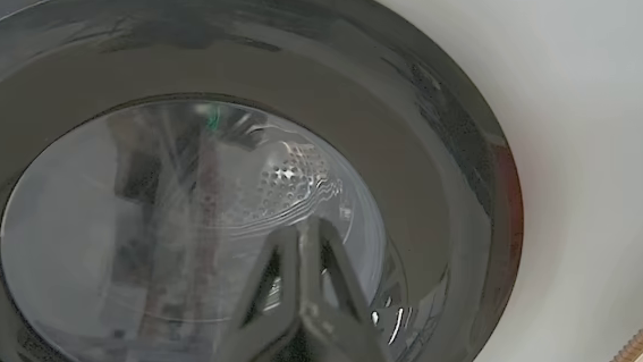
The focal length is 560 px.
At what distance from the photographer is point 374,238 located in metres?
0.436

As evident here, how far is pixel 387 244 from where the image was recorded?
429 millimetres

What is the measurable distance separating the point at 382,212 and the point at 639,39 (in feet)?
0.710

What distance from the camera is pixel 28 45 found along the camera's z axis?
29.4 cm

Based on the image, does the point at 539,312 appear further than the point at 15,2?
Yes

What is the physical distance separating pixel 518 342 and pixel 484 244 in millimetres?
169

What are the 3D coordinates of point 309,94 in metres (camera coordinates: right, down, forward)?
(-0.008, -0.053, 0.341)

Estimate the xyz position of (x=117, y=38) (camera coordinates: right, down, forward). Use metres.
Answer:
(-0.114, -0.079, 0.299)

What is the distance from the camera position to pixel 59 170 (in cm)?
38.0

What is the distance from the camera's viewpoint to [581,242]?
18.81 inches

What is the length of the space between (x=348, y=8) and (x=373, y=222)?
0.178 metres

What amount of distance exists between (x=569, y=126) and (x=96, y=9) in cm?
33.5

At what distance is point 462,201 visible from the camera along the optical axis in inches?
15.25

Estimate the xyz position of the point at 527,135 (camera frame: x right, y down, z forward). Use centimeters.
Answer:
(15.1, -3.3, 41.5)

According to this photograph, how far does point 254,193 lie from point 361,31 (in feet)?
0.554

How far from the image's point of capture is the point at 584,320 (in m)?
0.527

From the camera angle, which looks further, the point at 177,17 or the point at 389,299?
the point at 389,299

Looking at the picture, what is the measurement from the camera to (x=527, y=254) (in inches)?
18.62

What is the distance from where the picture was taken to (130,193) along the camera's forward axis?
1.359 ft

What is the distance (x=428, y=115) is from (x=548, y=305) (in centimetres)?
25.6

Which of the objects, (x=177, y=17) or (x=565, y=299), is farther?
(x=565, y=299)
